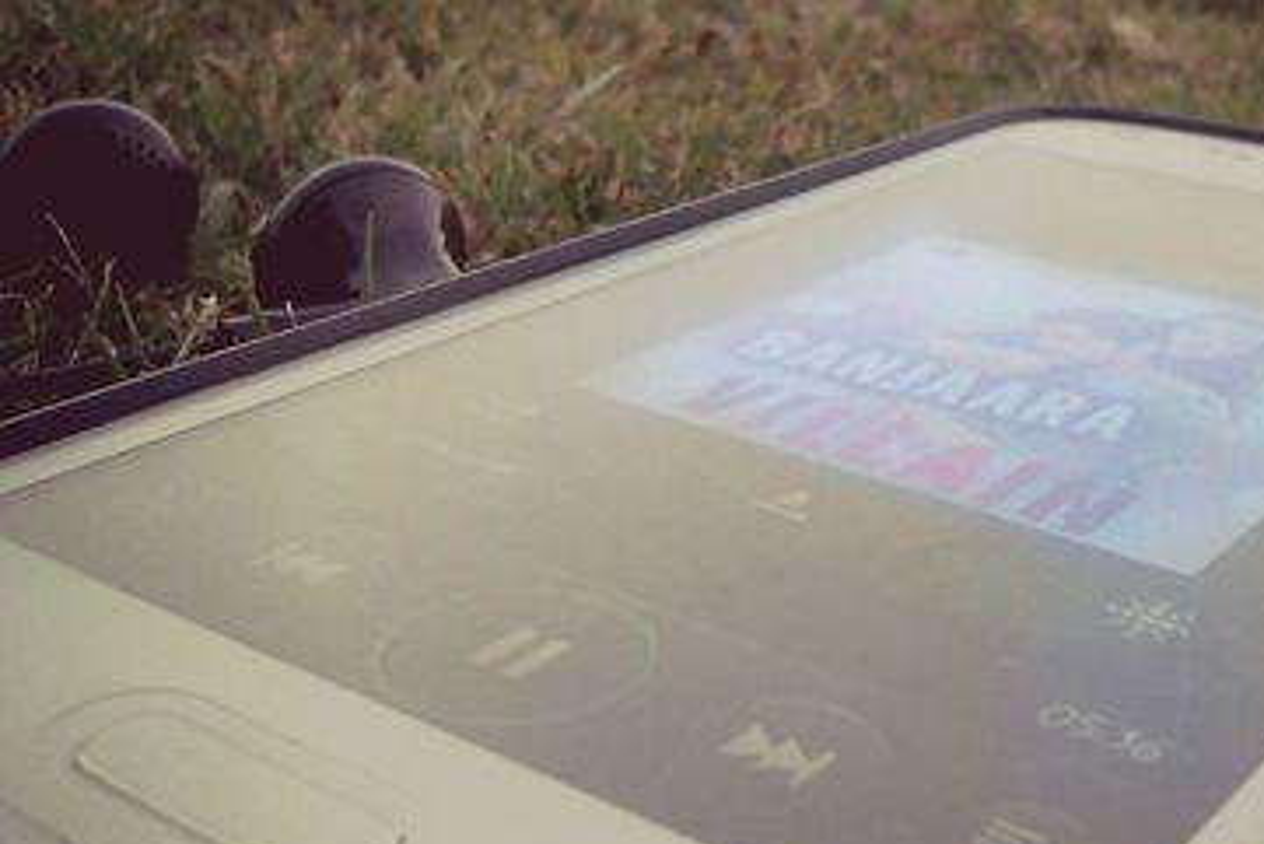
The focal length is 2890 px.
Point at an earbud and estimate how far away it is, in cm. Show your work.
Position in the image: (358, 236)
Opposite edges: (250, 260), (463, 211)
Size in the image = √((463 - 250)² + (260 - 211)²) = 219 px
Physical size ≈ 1.5 cm
Depth = focal length × physical size / size in the image = 2890 × 1.5 / 219 = 19.8 cm
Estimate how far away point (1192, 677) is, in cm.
14.5
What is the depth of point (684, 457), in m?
0.166
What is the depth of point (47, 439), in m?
0.154
